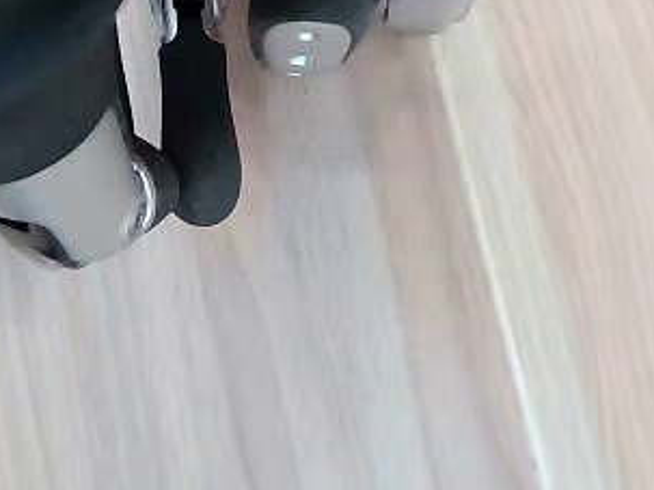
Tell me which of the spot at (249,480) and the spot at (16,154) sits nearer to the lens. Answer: spot at (16,154)
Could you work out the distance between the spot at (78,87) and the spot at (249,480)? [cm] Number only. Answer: 12.5
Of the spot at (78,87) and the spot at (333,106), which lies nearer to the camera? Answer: spot at (78,87)
